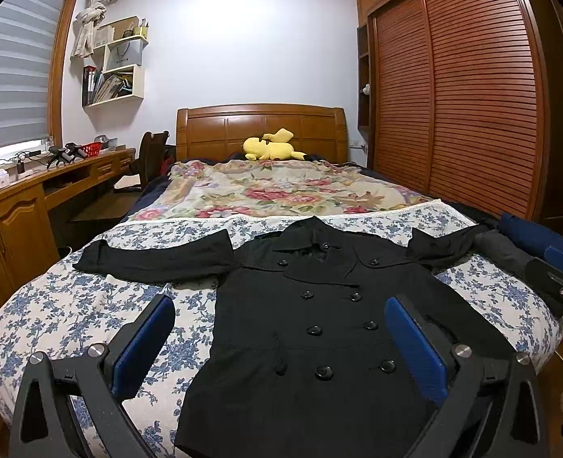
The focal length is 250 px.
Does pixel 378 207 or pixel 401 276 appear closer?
pixel 401 276

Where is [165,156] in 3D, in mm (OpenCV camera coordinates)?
(-827, -518, 1601)

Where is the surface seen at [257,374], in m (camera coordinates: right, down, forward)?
(-0.030, 0.180, 0.274)

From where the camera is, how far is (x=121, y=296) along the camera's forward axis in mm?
422

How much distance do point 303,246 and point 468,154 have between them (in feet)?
2.98

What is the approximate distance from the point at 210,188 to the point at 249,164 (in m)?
0.47

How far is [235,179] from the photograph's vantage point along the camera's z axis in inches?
57.48

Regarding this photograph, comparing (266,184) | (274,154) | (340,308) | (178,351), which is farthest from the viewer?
(274,154)

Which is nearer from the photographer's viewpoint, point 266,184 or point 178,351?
point 178,351

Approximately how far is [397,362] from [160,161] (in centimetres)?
164.1

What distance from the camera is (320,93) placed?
189.3 centimetres

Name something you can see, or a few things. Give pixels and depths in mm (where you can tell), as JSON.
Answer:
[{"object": "black coat", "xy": [318, 345], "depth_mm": 327}, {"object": "bed", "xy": [62, 304]}]

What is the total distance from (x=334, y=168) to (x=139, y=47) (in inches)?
71.77

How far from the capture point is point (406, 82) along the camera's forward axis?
4.001 feet

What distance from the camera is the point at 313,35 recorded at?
1666 mm

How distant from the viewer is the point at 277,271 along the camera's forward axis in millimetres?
519

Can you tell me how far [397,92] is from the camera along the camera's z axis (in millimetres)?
1339

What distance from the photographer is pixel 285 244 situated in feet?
2.05
